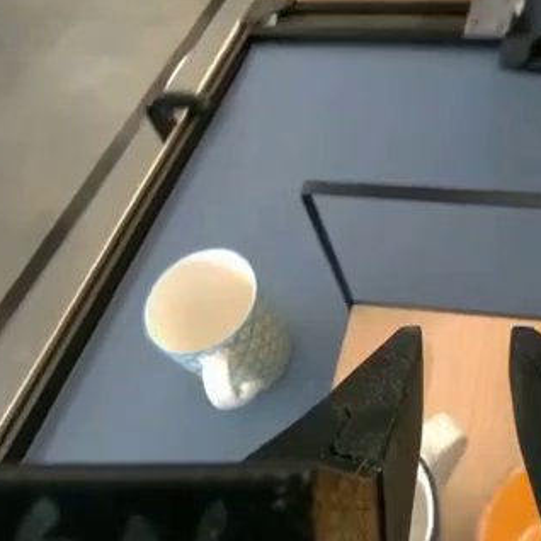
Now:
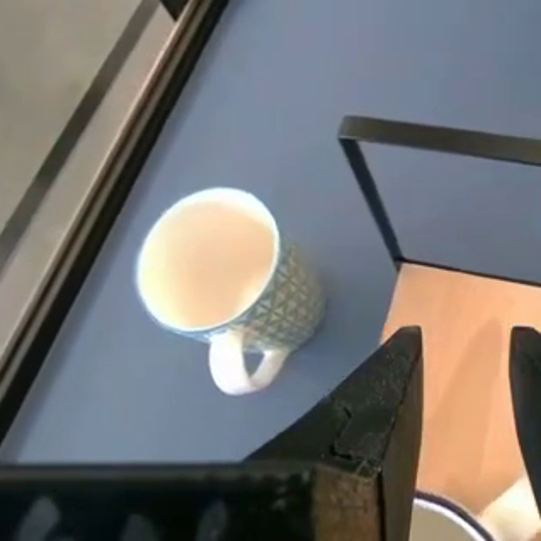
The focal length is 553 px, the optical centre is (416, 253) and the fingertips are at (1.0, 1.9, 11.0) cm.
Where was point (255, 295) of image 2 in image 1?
[238, 324]
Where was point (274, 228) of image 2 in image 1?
[253, 278]
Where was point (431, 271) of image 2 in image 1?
[376, 309]
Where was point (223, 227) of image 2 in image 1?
[212, 278]
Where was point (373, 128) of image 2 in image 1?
[327, 187]
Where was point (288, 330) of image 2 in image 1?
[263, 362]
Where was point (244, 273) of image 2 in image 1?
[228, 311]
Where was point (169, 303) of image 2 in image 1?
[171, 333]
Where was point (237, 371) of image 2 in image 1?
[225, 388]
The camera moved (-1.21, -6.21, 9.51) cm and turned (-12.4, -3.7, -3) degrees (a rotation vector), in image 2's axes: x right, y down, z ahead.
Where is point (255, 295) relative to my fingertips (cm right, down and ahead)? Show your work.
Match in image 1: (238, 324)
Lens distortion: small
Corrected for the turn = (238, 324) rotated by (12.4, 3.7, 3) degrees = (277, 195)
Parallax in y = 195 − 295 = -100 px
Pixels from centre = 195 − 253 = -58 px
Depth = (focal length × move down − pixels from centre × move ahead) / parallax = (553 × (-6.21) − (-58) × 9.51) / (-100) = (-3434.13 − (-551.58)) / (-100) = -2882.55 / (-100) = 28.8 cm
Right of the camera = (x − centre x) × depth / focal length = (255 − 416) × 28.8 / 553 = -8.4 cm
Down from the camera = (y − centre y) × depth / focal length = (295 − 253) × 28.8 / 553 = 2.2 cm
Offset = (right, down, depth) − fingertips = (-8.4, 2.2, 28.8) − (1.0, 1.9, 11.0) = (-9.4, 0.3, 17.8) cm
Between the fingers? no
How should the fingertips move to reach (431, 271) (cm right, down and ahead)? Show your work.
Match in image 1: (376, 309)
Lens distortion: small
Corrected for the turn = (376, 309) rotated by (12.4, 3.7, 3) degrees = (412, 188)
Parallax in y = 188 − 271 = -83 px
Pixels from centre = 188 − 253 = -65 px
Depth = (focal length × move down − pixels from centre × move ahead) / parallax = (553 × (-6.21) − (-65) × 9.51) / (-83) = (-3434.13 − (-618.15)) / (-83) = -2815.98 / (-83) = 33.9 cm
Right of the camera = (x − centre x) × depth / focal length = (431 − 416) × 33.9 / 553 = 0.9 cm
Down from the camera = (y − centre y) × depth / focal length = (271 − 253) × 33.9 / 553 = 1.1 cm
Offset = (right, down, depth) − fingertips = (0.9, 1.1, 33.9) − (1.0, 1.9, 11.0) = (-0.1, -0.8, 22.9) cm
Between the fingers? no
